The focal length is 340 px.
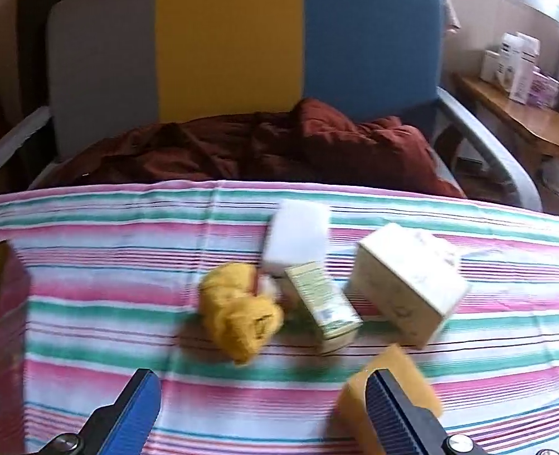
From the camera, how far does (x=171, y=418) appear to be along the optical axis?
0.206m

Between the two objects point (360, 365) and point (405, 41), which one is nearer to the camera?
point (360, 365)

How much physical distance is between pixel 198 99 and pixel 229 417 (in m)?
0.825

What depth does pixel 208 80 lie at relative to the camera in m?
0.832

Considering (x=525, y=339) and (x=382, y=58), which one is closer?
(x=525, y=339)

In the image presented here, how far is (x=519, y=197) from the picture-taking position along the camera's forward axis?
51.8 cm

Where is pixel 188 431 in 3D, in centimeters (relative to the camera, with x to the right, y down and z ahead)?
(-6.3, 13.9, 20.0)

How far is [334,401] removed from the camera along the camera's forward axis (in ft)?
0.744

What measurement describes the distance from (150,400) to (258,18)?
0.890m

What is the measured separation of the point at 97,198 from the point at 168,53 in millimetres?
580

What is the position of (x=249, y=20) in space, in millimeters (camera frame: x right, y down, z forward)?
(-68, -534, 760)

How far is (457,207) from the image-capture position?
1.385 ft

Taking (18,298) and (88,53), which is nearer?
(18,298)

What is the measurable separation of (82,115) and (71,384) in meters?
0.913

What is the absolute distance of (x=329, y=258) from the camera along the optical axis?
33.9 centimetres

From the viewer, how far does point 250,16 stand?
2.480 feet

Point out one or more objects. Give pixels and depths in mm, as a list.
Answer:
- striped tablecloth (549, 364): 243 mm
- tan sponge block (411, 376): 209 mm

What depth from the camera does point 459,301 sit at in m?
0.243
